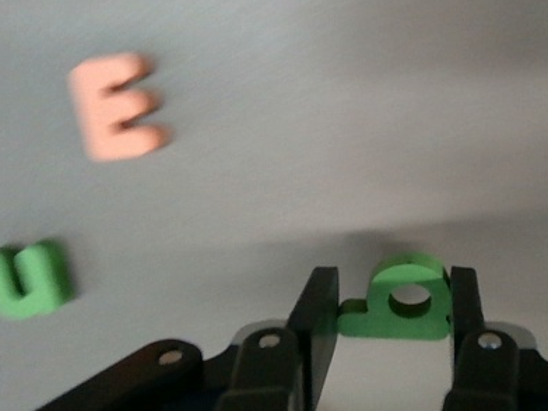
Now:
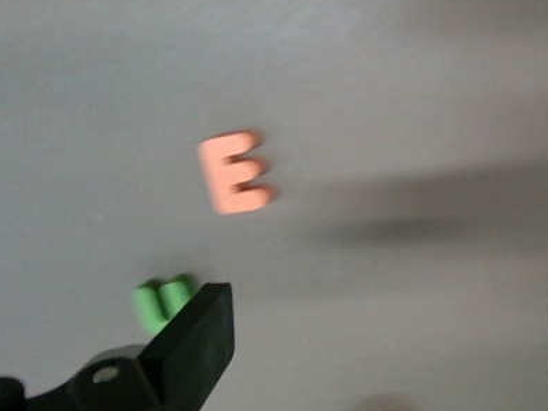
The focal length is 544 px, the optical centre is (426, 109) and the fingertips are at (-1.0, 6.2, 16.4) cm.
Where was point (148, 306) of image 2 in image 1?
out of view
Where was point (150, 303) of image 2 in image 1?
[1, 275]
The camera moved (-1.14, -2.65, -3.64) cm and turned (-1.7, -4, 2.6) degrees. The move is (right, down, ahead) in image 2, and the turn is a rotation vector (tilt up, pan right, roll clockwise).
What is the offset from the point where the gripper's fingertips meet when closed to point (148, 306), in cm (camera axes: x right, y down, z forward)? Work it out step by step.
In image 1: out of view, so can't triangulate
Depth by eye ≈ 22.9 cm
Right of the camera = (x - centre x) * depth / focal length = (148 - 426) * 22.9 / 544 = -11.7 cm
Down from the camera = (y - centre y) * depth / focal length = (306 - 109) * 22.9 / 544 = 8.3 cm
From the fingertips = (right, down, depth) - fingertips = (-11.7, 8.3, 22.9) - (-1.0, 6.2, 16.4) = (-10.7, 2.1, 6.5) cm
Between the fingers? no
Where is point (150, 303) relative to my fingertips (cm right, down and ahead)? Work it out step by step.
In image 1: (1, 275)
Lens distortion: small
Corrected for the turn = (1, 275) rotated by (1.7, 4, -2.6) degrees = (69, 267)
Parallax in x = 69 - 150 = -81 px
Pixels from centre = 69 - 426 = -357 px
Depth = (focal length * move right - pixels from centre * move ahead) / parallax = (544 * (-1.14) - (-357) * (-3.64)) / (-81) = (-620.16 - 1299.48) / (-81) = -1919.64 / (-81) = 23.7 cm
Right of the camera ≈ -12.2 cm
Down from the camera ≈ 8.6 cm
From the fingertips = (right, down, depth) - fingertips = (-12.2, 8.6, 23.7) - (-1.0, 6.2, 16.4) = (-11.2, 2.4, 7.3) cm
Between the fingers? no
